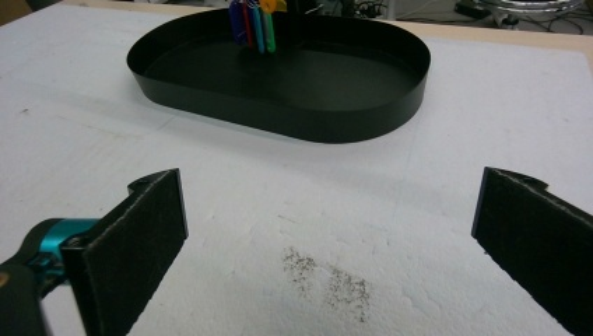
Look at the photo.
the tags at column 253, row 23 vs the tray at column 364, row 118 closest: The tray.
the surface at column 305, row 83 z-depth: 28.9 centimeters.
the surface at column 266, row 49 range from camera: 33.3 centimeters.
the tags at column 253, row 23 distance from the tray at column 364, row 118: 17.6 centimeters.
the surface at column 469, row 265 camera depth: 15.9 centimeters.
